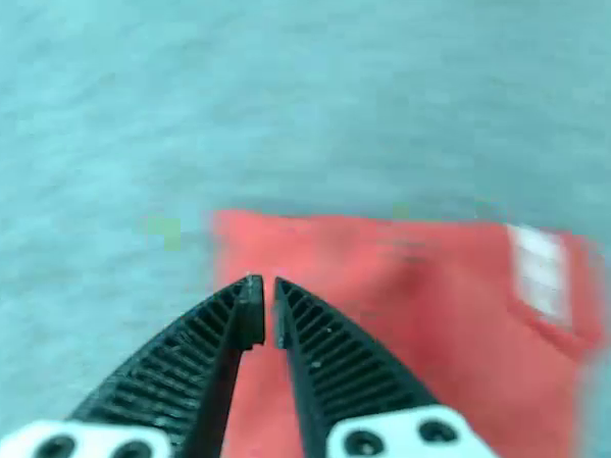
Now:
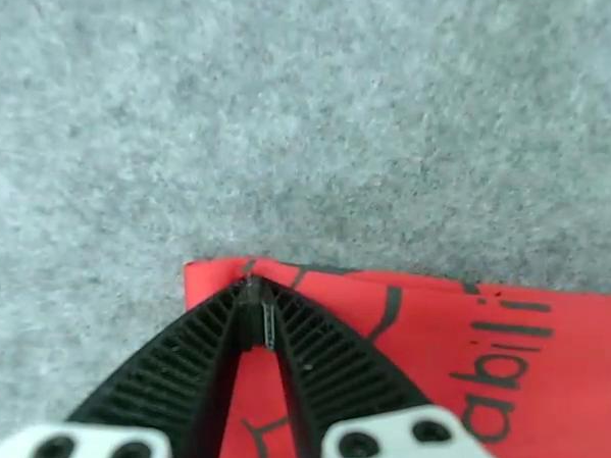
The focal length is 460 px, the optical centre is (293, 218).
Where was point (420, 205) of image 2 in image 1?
[352, 178]
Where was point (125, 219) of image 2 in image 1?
[186, 186]
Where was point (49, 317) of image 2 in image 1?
[140, 244]
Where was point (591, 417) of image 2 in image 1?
[457, 301]
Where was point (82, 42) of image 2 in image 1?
[167, 89]
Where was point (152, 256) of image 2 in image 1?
[200, 207]
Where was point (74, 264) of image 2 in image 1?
[156, 212]
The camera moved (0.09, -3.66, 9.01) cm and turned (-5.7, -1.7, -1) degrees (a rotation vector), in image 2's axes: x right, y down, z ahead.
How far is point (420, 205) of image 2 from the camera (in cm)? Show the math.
In image 1: (352, 178)
Lens distortion: small
Without the rotation = (352, 178) rotated by (5.7, 1.7, 1) degrees = (368, 132)
Disparity in y = 132 − 205 = -73 px
Pixels from centre = 132 − 218 = -86 px
Depth = (focal length × move down − pixels from centre × move ahead) / disparity = (460 × (-3.66) − (-86) × 9.01) / (-73) = (-1683.6 − (-774.86)) / (-73) = -908.74 / (-73) = 12.4 cm
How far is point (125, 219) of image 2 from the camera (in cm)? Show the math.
In image 1: (186, 186)
Lens distortion: small
Without the rotation = (186, 186) rotated by (5.7, 1.7, 1) degrees = (200, 138)
Disparity in y = 138 − 219 = -81 px
Pixels from centre = 138 − 218 = -80 px
Depth = (focal length × move down − pixels from centre × move ahead) / disparity = (460 × (-3.66) − (-80) × 9.01) / (-81) = (-1683.6 − (-720.8)) / (-81) = -962.8 / (-81) = 11.9 cm
